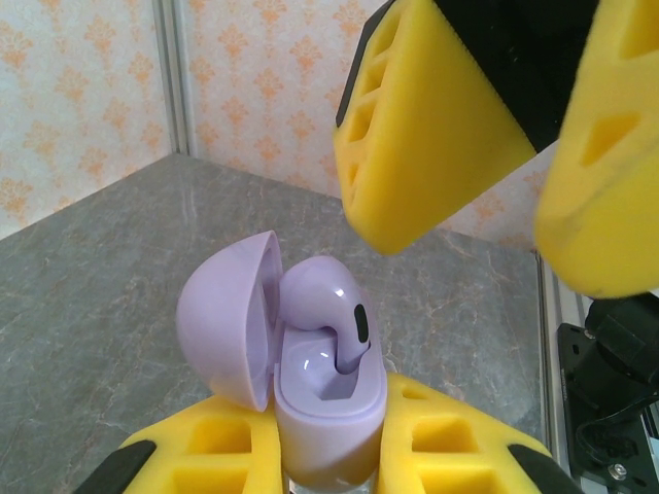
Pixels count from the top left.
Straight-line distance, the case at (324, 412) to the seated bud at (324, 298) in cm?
2.0

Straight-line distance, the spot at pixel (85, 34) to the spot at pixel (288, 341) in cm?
72.6

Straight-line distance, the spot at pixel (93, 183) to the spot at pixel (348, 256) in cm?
46.5

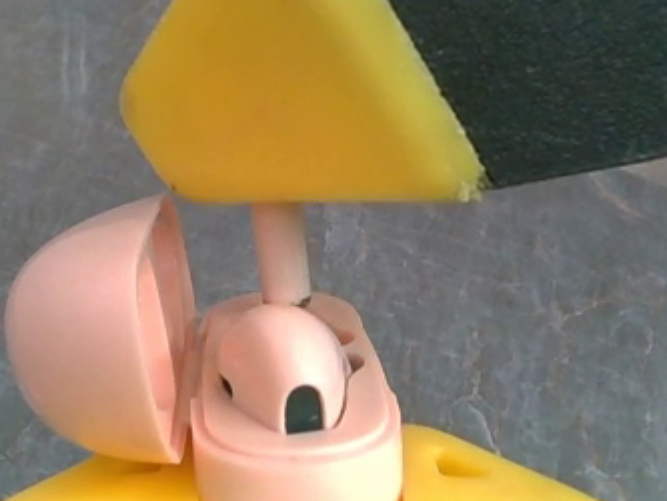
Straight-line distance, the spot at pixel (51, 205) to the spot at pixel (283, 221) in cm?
44.2

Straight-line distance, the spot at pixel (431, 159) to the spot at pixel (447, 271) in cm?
45.4

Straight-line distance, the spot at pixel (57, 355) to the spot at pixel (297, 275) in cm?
2.6

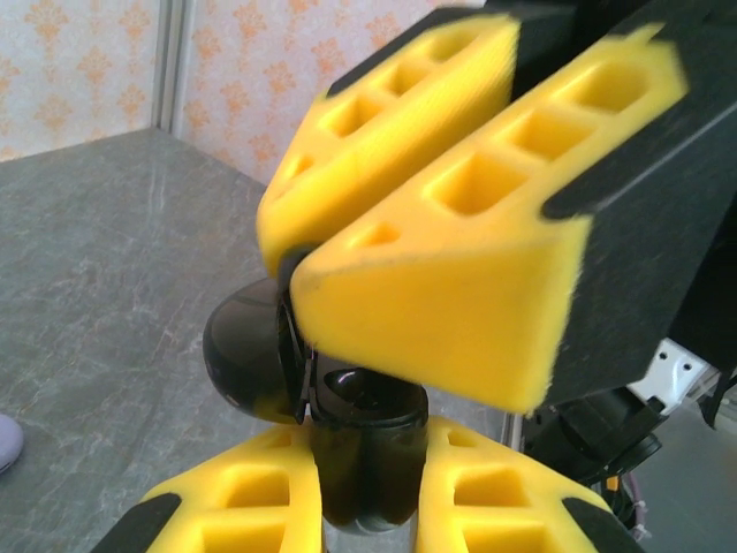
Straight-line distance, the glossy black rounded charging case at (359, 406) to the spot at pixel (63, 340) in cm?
43.4

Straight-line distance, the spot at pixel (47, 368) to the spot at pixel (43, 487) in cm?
10.8

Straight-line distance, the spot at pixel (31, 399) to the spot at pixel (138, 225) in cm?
26.9

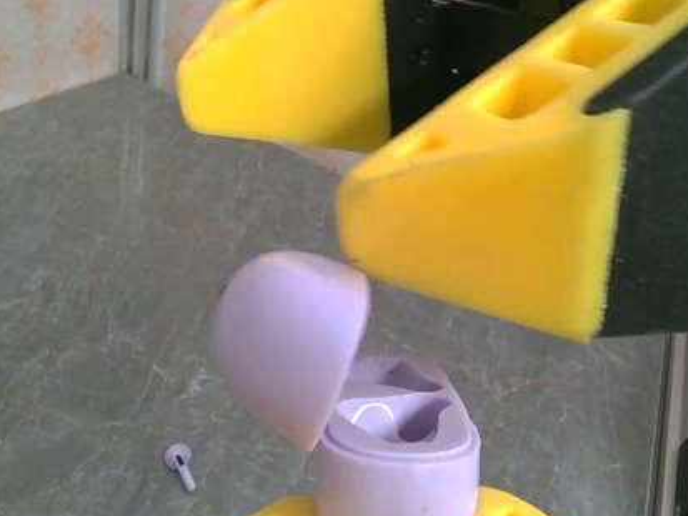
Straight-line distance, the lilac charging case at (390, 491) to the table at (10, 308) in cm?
48.3

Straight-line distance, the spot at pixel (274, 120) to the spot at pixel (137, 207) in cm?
48.9

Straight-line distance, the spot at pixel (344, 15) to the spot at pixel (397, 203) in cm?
9.0

